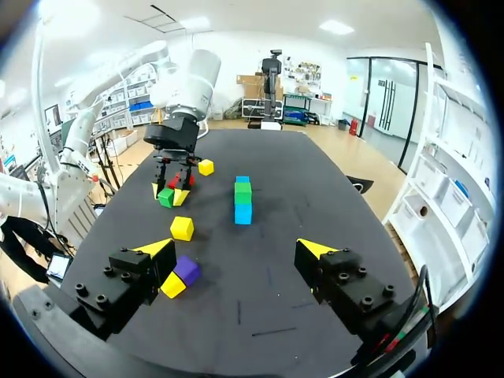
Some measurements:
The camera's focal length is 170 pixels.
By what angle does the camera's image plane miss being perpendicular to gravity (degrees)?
54 degrees.
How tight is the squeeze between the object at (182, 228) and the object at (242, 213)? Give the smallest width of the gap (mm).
76 millimeters.
